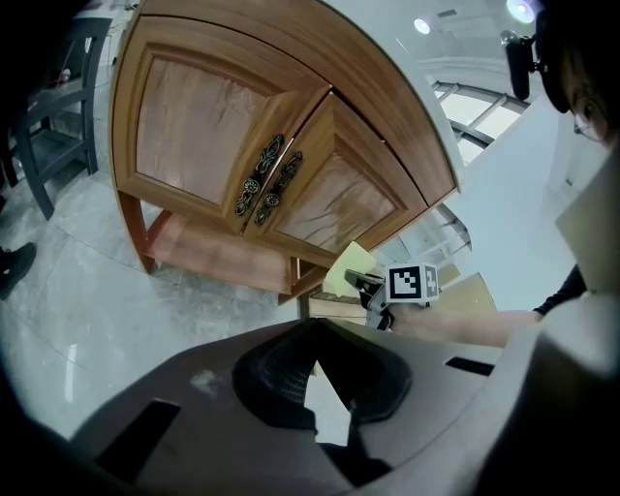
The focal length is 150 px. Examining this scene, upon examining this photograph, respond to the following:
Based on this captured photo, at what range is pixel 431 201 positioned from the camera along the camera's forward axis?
23.9 centimetres

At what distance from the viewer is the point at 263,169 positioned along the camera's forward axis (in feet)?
0.576

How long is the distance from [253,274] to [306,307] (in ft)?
0.982

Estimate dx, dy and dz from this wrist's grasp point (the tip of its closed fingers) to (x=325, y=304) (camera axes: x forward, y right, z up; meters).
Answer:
(0.591, 0.051, -0.231)

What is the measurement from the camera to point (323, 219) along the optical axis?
27.3 cm

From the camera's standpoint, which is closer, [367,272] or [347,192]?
[347,192]

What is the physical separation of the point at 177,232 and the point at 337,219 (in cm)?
53.6

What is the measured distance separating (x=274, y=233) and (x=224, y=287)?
423mm

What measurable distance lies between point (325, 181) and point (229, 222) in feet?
0.590

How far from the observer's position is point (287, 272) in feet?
2.035

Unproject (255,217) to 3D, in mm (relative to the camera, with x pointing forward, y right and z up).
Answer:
(240, -100, 52)

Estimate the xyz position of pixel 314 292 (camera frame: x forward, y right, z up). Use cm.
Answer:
(65.0, 0.5, -20.2)

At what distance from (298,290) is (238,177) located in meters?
0.462

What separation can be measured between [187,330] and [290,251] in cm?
48.5

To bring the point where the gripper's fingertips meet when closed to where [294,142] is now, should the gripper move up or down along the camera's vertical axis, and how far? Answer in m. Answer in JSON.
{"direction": "up", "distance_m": 0.183}

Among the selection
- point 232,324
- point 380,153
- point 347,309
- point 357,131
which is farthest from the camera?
point 347,309

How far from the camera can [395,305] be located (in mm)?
228

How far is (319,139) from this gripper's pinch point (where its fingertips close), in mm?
193

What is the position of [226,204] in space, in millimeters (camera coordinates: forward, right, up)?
(214, -142, 70)

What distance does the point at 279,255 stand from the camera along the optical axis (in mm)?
640

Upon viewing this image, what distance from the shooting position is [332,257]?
37.1 cm

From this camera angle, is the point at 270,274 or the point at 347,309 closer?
the point at 270,274

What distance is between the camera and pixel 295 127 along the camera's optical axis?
142 millimetres

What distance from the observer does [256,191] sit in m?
0.184

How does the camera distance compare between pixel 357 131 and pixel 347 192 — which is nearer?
pixel 357 131

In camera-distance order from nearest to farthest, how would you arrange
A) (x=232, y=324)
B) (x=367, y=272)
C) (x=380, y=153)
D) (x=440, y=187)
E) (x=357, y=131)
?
(x=357, y=131)
(x=380, y=153)
(x=440, y=187)
(x=367, y=272)
(x=232, y=324)

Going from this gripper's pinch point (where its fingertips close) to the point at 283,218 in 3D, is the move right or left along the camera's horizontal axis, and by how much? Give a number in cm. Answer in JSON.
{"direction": "left", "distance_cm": 6.2}
